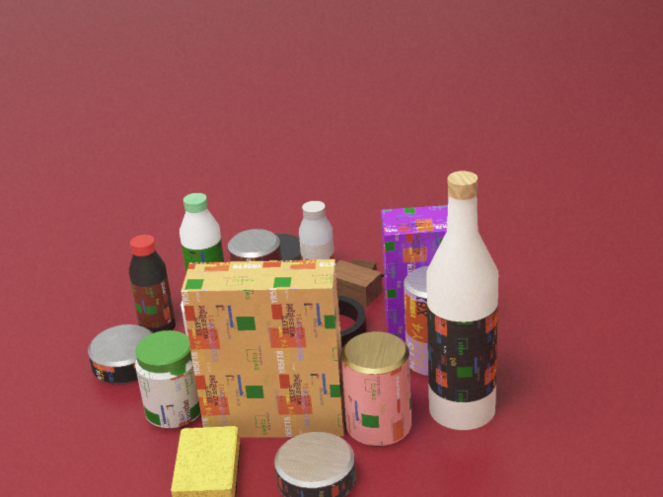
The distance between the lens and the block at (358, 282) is one hundred forty-two centimetres.
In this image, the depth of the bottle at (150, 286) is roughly one hundred thirty-six centimetres.
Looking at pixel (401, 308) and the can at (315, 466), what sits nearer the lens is the can at (315, 466).
